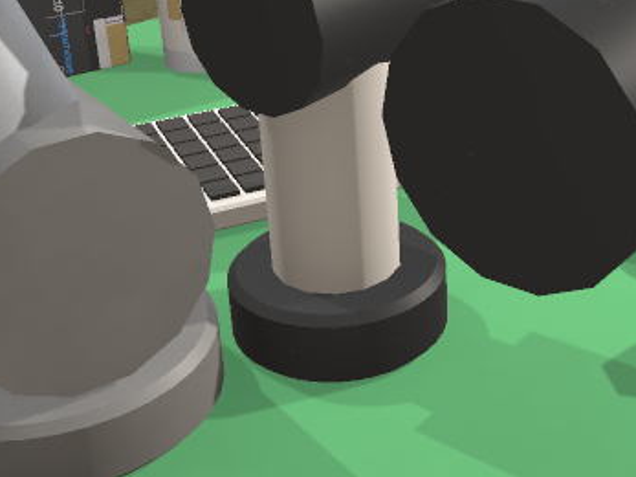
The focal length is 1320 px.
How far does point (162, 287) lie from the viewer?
528 mm

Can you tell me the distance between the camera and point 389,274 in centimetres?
59.4

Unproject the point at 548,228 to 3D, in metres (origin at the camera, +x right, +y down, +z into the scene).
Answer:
(0.054, -0.002, 0.308)

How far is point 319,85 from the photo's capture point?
1.686ft

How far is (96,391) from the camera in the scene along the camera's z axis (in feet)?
1.754

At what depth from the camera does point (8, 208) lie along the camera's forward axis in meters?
0.481

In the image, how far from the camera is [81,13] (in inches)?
35.85

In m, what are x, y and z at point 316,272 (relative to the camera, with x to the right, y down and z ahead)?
(0.000, 0.015, 0.582)

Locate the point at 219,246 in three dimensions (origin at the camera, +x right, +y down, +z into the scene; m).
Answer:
(-0.051, 0.004, 0.702)

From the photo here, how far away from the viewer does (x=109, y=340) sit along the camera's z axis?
52.5 centimetres

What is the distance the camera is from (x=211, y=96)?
88.1cm

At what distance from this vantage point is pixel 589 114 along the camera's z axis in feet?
0.941
